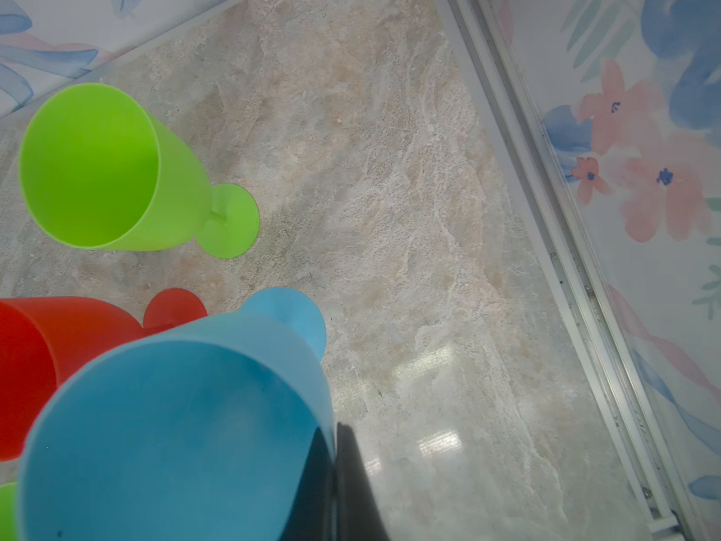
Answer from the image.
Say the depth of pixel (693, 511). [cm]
33.1 cm

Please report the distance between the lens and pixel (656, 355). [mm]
328 mm

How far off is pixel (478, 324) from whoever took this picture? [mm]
318 mm

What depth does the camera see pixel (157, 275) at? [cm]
31.8 cm

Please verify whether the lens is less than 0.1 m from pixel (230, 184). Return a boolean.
false

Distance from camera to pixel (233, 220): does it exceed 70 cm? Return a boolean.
false

